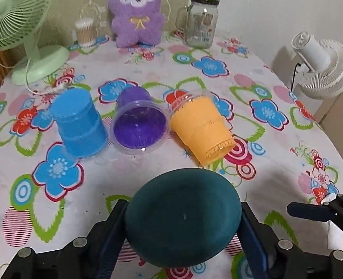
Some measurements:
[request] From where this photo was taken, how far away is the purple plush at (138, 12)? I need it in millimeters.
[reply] Somewhere near 413 millimeters.
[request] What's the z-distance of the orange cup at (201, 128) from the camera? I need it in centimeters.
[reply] The camera is 23.8 centimeters from the orange cup at (201, 128).
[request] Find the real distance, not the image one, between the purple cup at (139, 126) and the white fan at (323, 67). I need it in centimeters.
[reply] They're about 73.8 centimeters apart.
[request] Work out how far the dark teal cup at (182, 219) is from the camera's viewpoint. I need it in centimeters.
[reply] I'd estimate 9.2 centimeters.
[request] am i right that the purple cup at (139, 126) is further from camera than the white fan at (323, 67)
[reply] No
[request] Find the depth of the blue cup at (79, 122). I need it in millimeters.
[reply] Estimated at 219 millimeters.
